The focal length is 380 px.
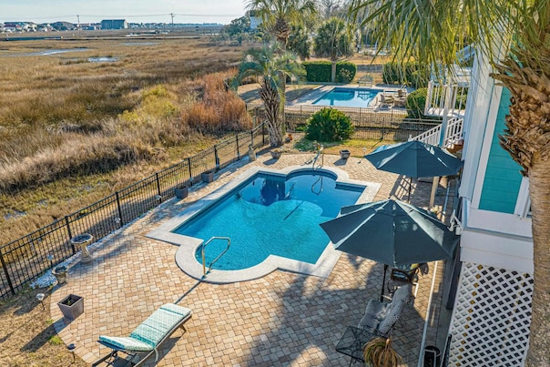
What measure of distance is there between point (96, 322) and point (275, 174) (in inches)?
408

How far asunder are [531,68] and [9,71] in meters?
56.8

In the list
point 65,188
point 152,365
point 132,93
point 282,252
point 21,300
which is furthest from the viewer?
point 132,93

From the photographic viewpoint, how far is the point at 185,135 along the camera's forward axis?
22904 millimetres

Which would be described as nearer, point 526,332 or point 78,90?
point 526,332

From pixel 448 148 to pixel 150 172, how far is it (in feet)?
41.3

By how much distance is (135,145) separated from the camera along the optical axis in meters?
19.7

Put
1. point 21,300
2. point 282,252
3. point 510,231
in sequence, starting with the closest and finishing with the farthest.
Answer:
1. point 510,231
2. point 21,300
3. point 282,252

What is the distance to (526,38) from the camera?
12.1 feet

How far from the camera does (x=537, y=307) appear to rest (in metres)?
4.57

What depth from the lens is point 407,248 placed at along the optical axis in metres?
7.50

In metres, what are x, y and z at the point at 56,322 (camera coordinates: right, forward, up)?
(-4.91, 8.49, -3.12)

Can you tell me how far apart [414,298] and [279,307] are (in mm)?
3287

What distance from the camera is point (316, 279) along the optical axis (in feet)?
32.7

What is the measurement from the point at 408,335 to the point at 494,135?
4636 mm

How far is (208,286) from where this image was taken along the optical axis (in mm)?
9803

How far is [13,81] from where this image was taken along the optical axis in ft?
130

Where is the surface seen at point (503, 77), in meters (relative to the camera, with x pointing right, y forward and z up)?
(2.29, 3.88, 1.06)

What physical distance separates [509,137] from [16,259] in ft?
42.1

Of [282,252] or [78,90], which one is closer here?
[282,252]

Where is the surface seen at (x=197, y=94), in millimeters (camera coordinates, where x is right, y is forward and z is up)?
(-6541, 32054, 7487)

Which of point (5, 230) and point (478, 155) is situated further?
point (5, 230)

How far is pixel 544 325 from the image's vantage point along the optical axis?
4590 mm
